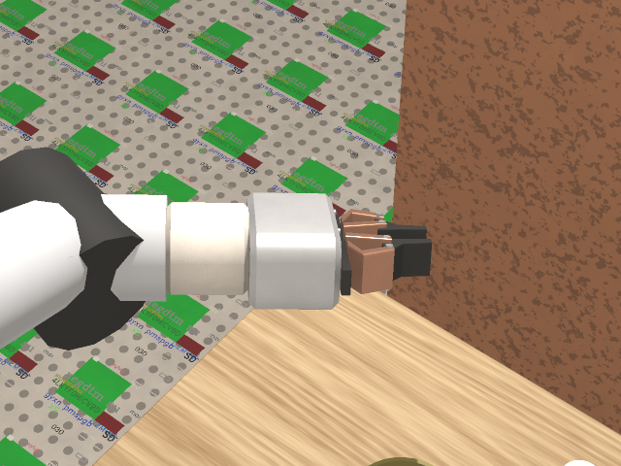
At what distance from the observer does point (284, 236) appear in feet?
2.873

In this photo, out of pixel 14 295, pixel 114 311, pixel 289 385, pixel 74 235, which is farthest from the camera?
pixel 289 385

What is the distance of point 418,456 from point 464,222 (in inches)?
11.61

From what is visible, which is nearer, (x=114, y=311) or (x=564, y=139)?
(x=114, y=311)

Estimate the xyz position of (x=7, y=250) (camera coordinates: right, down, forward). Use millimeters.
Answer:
(-164, 10, 758)

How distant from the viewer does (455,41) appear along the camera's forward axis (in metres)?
1.191

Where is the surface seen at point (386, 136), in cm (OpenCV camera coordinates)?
(14.6, -18.5, 269.5)

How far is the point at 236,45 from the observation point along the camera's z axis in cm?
286.8

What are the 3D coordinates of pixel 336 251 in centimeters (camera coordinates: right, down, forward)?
(1.6, 1.2, 87.4)

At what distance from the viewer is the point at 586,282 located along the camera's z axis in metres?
1.275

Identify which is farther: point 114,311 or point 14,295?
point 114,311

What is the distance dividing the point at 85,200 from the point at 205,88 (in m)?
1.918

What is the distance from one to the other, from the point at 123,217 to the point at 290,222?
0.346 ft

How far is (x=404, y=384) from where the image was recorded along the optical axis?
3.818 feet

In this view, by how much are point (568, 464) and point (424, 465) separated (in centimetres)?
10.3

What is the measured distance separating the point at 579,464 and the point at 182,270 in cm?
32.9

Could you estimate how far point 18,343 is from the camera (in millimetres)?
2370

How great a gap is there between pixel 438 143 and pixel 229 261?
0.445m

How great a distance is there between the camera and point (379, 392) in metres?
1.159

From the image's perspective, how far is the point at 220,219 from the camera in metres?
0.895

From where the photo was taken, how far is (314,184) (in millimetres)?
2611

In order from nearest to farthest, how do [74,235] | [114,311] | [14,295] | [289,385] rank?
[14,295], [74,235], [114,311], [289,385]

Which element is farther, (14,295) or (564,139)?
(564,139)
